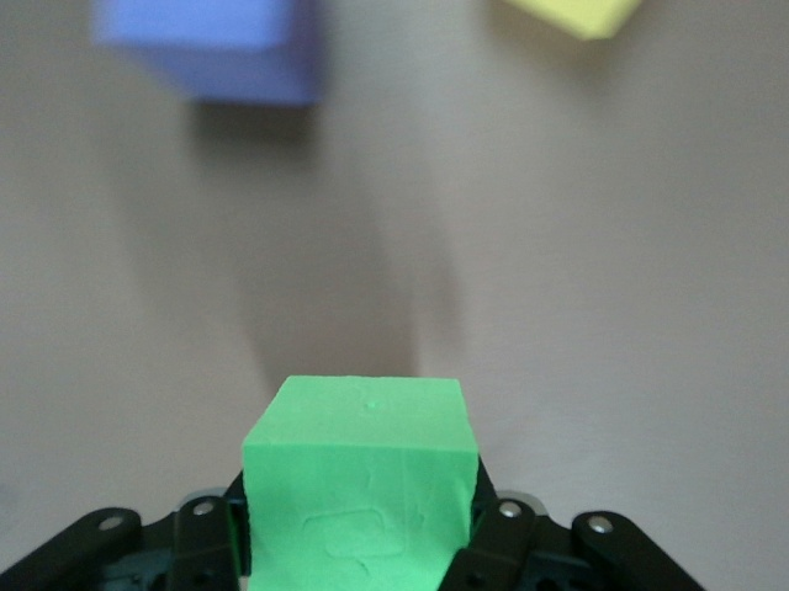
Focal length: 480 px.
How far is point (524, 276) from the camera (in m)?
0.217
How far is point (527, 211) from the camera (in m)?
0.214
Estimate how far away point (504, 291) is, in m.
0.218
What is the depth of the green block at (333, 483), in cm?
11.8
